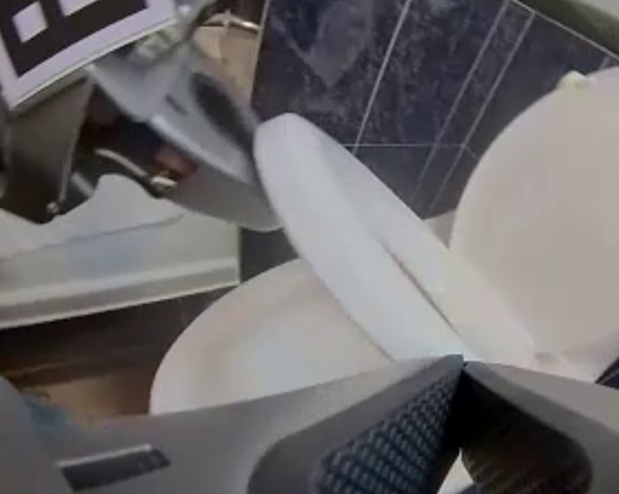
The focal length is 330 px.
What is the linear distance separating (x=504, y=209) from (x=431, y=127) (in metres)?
0.354

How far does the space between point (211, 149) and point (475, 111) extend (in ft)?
2.566

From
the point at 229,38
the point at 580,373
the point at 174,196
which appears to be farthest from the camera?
the point at 229,38

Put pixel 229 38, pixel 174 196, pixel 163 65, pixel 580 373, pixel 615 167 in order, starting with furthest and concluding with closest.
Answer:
pixel 229 38 > pixel 580 373 > pixel 615 167 > pixel 174 196 > pixel 163 65

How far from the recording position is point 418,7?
1.591 ft

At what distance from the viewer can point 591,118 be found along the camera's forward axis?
324 mm

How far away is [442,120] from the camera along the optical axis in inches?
28.39

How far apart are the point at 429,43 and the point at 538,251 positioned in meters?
0.449

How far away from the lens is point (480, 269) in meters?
0.503

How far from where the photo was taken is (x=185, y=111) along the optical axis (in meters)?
0.150

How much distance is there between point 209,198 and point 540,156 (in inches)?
17.98

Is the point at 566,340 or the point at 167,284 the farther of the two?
the point at 167,284

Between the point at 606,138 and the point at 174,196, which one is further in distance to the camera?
the point at 606,138

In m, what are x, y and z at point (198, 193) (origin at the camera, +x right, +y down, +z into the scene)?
(-0.054, -0.024, 0.171)

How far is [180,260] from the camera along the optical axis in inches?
34.05

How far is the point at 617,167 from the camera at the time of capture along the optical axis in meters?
0.299

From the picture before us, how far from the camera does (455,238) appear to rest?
54.2 centimetres

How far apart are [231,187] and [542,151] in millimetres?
449

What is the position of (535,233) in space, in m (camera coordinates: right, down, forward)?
(0.326, -0.011, 0.417)

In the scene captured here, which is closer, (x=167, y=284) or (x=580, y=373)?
(x=580, y=373)

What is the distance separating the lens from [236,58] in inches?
26.53

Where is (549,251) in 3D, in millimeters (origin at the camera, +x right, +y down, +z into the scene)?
(335, 17, 399)

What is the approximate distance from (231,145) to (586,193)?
1.451ft
